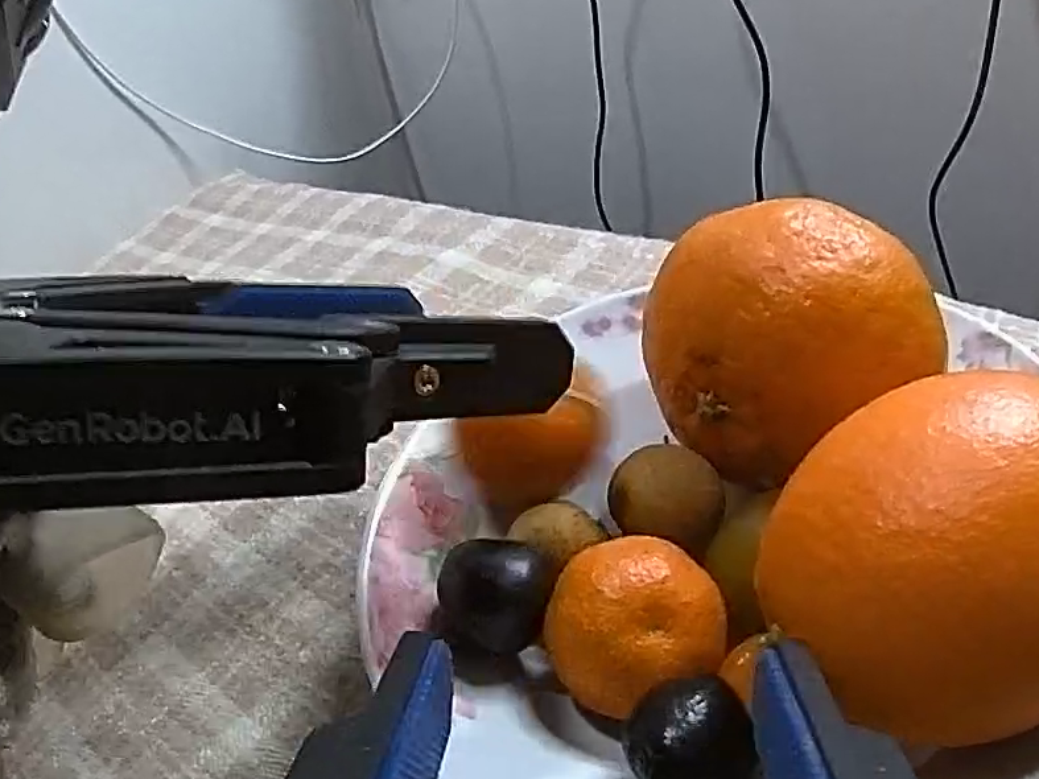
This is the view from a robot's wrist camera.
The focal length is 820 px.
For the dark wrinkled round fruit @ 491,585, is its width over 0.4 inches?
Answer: yes
